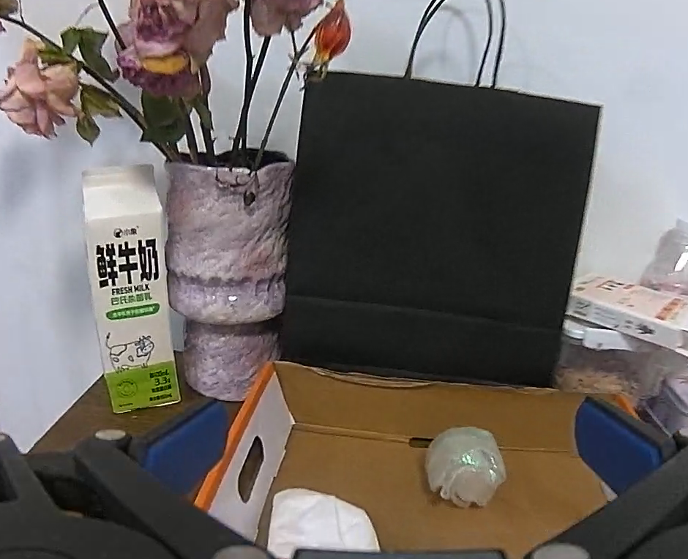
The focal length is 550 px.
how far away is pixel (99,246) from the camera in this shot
It's 17.6 inches away.
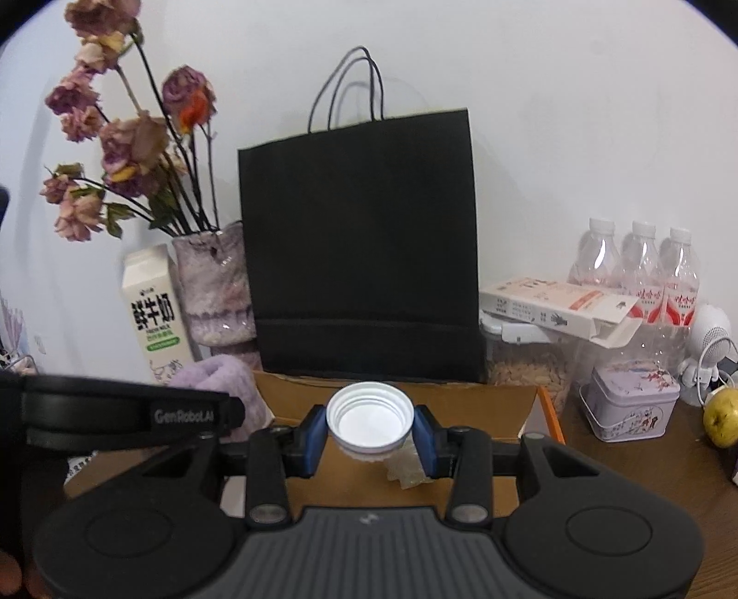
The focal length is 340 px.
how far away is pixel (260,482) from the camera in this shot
It's 2.6 inches away.
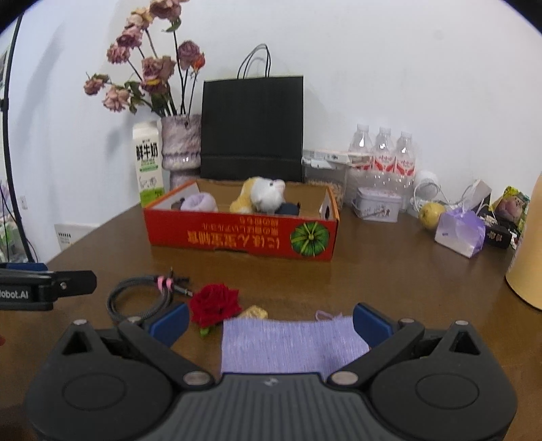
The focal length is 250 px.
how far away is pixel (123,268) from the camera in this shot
It's 13.9 inches away.
